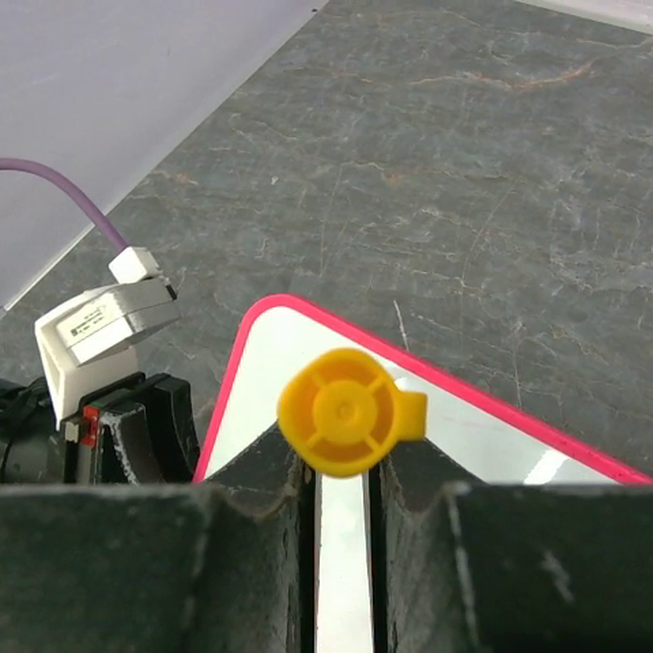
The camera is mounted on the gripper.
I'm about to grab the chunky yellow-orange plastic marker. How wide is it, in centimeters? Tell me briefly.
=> Somewhere near 2.0 centimetres.
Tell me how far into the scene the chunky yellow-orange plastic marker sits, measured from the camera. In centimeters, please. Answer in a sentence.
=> It's about 8.8 centimetres away.
